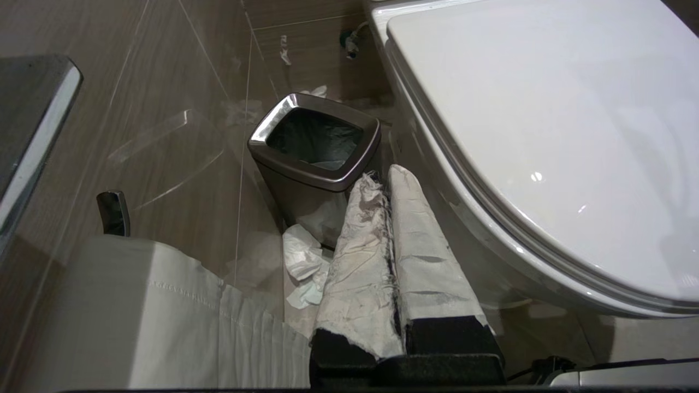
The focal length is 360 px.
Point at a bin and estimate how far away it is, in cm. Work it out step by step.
Pixel: (314, 141)
Opposite edges: (281, 211), (341, 104)
Span in the image = sqrt((341 - 281)^2 + (211 - 104)^2) = 123 px
Physical span ≈ 25.2 cm
Distance from the camera = focal length * physical span / span in the image = 360 * 25.2 / 123 = 73.8 cm
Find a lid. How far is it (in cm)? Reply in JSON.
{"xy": [552, 82], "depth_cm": 43.5}
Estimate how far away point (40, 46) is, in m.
0.224
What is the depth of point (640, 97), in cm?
41.3
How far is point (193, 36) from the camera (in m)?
0.482
